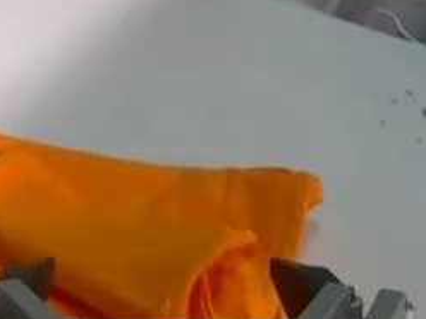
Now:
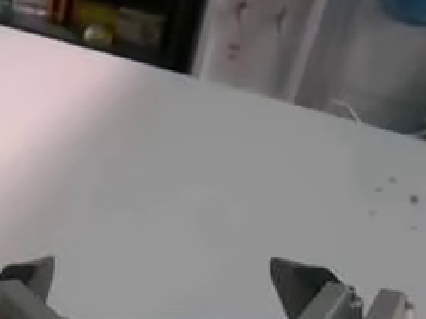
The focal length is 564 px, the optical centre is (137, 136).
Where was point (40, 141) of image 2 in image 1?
[68, 43]
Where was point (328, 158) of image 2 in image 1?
[348, 69]
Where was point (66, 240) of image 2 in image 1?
[86, 136]
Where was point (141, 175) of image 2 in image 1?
[161, 79]
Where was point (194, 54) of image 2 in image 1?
out of view
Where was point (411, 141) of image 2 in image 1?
out of view
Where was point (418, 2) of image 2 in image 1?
out of view
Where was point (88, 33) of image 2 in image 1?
out of view
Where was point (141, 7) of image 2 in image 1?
out of view
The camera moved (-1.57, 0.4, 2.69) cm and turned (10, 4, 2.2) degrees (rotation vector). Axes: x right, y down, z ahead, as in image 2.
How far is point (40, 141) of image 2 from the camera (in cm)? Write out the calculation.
Match in image 1: (68, 43)
Lens distortion: small
With the camera's turn undone = (68, 43) rotated by (-10, -4, -2.2) degrees = (27, 145)
Disparity in x = 27 - 40 = -13 px
Pixels from centre = 27 - 137 = -110 px
Depth = (focal length * move right - pixels from centre * move ahead) / disparity = (564 * (-1.57) - (-110) * 2.69) / (-13) = (-885.48 - (-295.9)) / (-13) = -589.58 / (-13) = 45.4 cm
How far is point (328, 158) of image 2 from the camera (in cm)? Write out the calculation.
Match in image 1: (348, 69)
Lens distortion: small
With the camera's turn undone = (348, 69) rotated by (-10, -4, -2.2) degrees = (302, 161)
Disparity in x = 302 - 328 = -26 px
Pixels from centre = 302 - 137 = 165 px
Depth = (focal length * move right - pixels from centre * move ahead) / disparity = (564 * (-1.57) - 165 * 2.69) / (-26) = (-885.48 - 443.85) / (-26) = -1329.33 / (-26) = 51.1 cm
